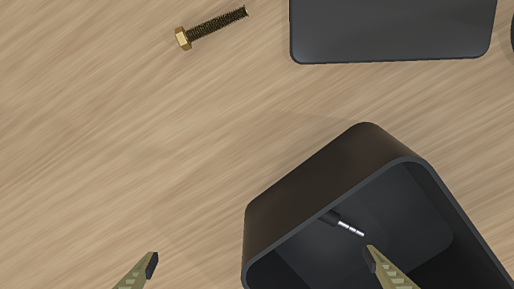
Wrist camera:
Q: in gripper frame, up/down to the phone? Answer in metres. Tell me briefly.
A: Shift 0.118 m up to line up.
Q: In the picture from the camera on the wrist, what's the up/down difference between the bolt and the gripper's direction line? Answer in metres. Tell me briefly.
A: Estimate: 0.120 m up.
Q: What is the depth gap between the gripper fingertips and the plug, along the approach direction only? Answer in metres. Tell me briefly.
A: 0.111 m in the pointing direction.
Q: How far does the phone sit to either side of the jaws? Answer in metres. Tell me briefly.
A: Roughly 0.100 m to the right.
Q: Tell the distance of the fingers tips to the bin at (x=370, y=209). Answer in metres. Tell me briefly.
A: About 0.165 m straight-line.
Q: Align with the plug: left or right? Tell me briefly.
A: Easy: right.
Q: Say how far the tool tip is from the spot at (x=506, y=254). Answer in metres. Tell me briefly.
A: The fingertips are 0.288 m from the spot at (x=506, y=254).
